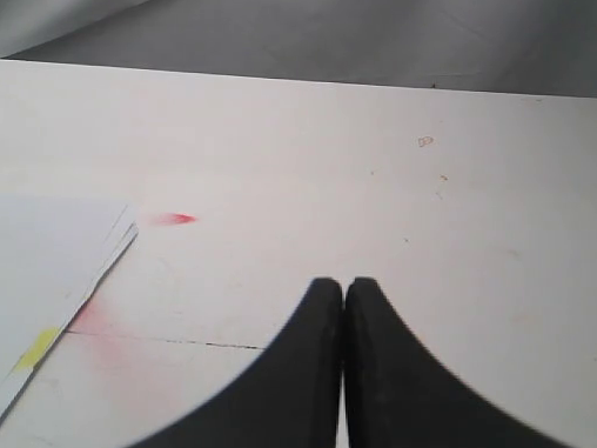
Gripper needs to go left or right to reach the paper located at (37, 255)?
Left, as far as I can tell.
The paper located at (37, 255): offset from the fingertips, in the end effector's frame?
It's 20.0 cm to the left, 10.7 cm down and 25.6 cm forward.
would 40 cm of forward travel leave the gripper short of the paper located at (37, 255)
no
